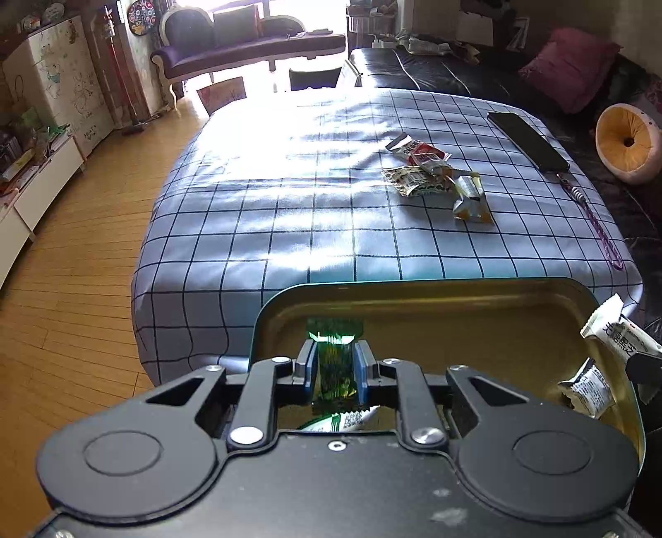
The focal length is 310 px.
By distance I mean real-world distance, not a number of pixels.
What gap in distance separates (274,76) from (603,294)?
301.7cm

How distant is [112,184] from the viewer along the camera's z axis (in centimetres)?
147.3

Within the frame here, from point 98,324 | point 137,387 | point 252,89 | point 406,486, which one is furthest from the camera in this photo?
point 252,89

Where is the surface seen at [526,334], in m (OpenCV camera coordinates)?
(0.167, 0.056, 0.233)

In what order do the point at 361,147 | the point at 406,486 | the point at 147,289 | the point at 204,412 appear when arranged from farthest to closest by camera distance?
the point at 361,147
the point at 147,289
the point at 204,412
the point at 406,486

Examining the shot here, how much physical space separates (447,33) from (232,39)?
1803mm

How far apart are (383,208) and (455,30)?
88.25 inches

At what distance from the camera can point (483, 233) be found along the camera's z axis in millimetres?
307

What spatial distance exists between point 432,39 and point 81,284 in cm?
241.2

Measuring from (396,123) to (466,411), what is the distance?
457 millimetres

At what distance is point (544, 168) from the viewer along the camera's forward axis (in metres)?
0.374

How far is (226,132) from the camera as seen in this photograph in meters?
0.436

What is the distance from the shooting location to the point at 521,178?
1.202ft

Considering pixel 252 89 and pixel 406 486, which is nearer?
pixel 406 486

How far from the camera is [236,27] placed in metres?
1.967

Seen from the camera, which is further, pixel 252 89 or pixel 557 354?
pixel 252 89

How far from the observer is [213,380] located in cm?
8.3

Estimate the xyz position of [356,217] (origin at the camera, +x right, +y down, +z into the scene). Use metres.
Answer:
(0.019, -0.057, 0.319)

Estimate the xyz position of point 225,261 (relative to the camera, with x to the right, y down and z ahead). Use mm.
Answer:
(-111, -10, 288)

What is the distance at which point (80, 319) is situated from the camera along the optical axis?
2.983ft

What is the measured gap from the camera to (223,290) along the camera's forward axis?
26.8cm

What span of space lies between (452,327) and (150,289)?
0.291 m

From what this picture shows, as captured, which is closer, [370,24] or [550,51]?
[550,51]
